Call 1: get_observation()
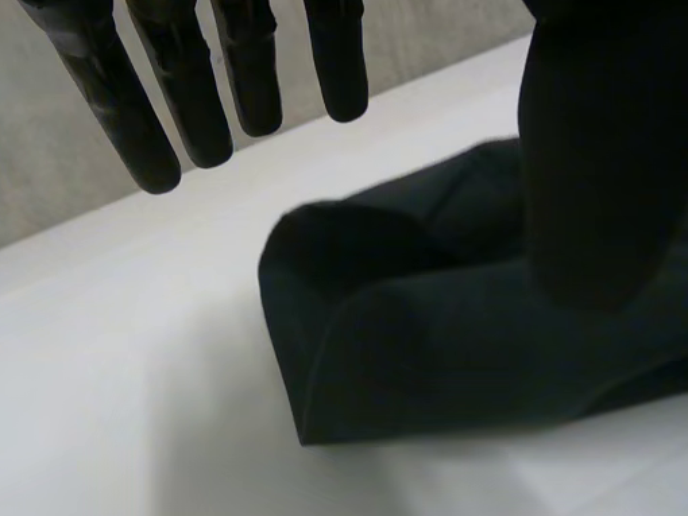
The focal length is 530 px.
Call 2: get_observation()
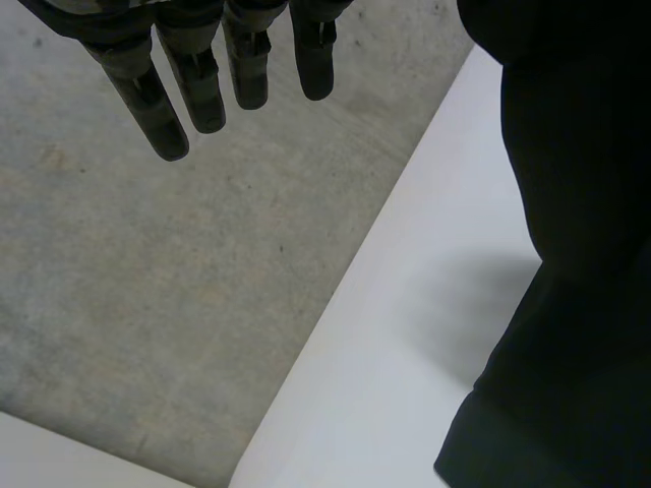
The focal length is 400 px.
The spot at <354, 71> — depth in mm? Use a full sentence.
In this image, the depth of the spot at <354, 71> is roughly 570 mm.

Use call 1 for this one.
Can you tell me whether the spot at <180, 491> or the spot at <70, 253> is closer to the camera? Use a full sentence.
Between the spot at <180, 491> and the spot at <70, 253>, the one closer to the camera is the spot at <180, 491>.

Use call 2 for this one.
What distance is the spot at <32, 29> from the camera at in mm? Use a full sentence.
From where the picture was taken, the spot at <32, 29> is about 488 mm away.

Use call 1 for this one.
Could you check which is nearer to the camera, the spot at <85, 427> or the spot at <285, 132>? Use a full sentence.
In the depth comparison of the spot at <85, 427> and the spot at <285, 132>, the closer one is the spot at <85, 427>.

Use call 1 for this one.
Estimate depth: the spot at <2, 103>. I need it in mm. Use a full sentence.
The z-distance from the camera to the spot at <2, 103> is 527 mm.

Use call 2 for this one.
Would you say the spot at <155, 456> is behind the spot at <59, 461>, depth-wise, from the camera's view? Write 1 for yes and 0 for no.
1

